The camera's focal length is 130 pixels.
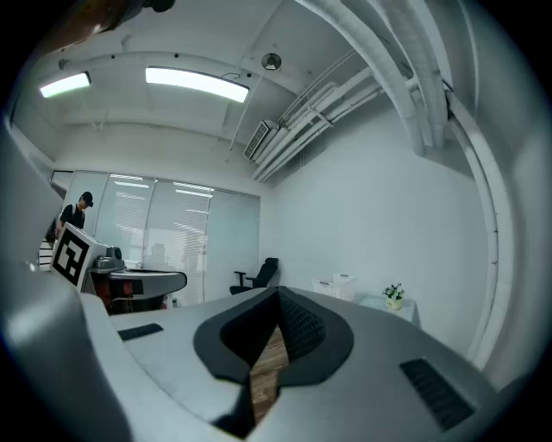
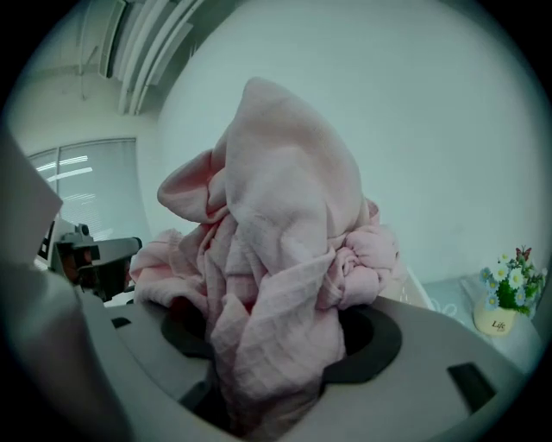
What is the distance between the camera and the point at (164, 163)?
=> The depth at the point at (164, 163) is 1.17m.
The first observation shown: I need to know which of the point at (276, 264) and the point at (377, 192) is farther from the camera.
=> In terms of distance to the camera, between the point at (276, 264) and the point at (377, 192) the larger belongs to the point at (276, 264).
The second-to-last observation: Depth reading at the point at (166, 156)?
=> The point at (166, 156) has a depth from the camera of 2.04m.
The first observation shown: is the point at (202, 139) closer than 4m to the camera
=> yes
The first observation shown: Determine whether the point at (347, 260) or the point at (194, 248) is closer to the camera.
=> The point at (347, 260) and the point at (194, 248) differ in depth, and the closer of them is the point at (347, 260).
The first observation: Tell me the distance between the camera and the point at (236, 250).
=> From where the picture was taken, the point at (236, 250) is about 2.57m away.
